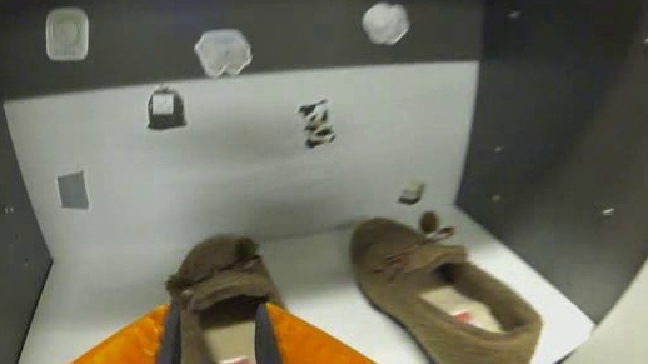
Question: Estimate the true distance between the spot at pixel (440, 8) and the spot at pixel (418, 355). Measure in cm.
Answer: 35.8cm

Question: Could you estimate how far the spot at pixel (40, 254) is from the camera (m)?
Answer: 0.315m

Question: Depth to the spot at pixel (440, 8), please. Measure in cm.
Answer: 36.5cm

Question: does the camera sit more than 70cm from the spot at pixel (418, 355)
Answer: no

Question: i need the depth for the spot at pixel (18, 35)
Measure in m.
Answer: 0.226m

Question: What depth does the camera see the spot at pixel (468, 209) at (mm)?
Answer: 482mm

